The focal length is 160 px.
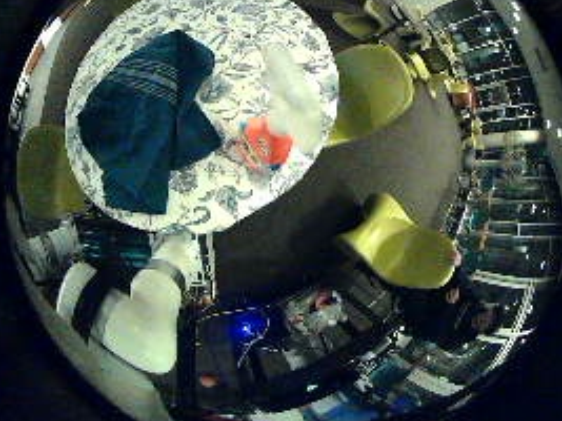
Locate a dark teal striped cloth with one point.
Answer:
[148,114]

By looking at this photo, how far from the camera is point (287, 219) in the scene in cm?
131.9

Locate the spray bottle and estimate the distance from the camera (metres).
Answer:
[281, 131], 0.144 metres

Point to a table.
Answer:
(144, 45)

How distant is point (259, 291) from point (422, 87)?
433.8cm

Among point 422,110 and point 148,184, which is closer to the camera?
point 148,184

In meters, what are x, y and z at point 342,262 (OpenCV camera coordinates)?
(0.628, 0.561, 1.594)

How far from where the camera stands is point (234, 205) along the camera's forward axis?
14.73 inches

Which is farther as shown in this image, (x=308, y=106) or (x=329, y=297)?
(x=329, y=297)

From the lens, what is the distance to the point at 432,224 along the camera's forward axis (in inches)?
91.74

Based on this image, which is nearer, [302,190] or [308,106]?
[308,106]

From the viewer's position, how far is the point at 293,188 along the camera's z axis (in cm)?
128.2

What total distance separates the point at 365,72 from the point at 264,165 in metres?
0.820

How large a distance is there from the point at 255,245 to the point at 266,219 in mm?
223

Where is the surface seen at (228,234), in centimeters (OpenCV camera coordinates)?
(-39.8, 19.2, 119.3)

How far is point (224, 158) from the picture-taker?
13.65 inches

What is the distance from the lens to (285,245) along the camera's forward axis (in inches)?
53.47

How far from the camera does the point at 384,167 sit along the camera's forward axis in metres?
1.586

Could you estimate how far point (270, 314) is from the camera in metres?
1.232

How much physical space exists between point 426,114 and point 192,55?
11.886 feet
